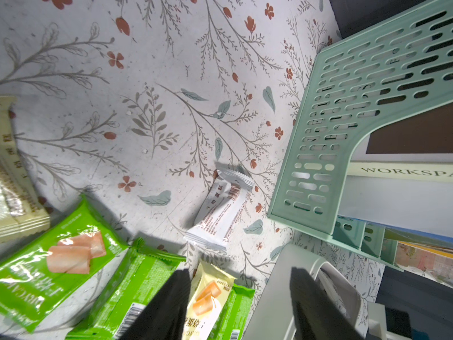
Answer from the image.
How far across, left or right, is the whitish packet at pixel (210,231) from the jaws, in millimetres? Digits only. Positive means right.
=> -27
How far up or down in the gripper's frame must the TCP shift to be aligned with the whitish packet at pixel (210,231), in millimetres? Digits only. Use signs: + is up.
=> -50
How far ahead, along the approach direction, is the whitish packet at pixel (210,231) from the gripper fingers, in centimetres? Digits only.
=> 8.3
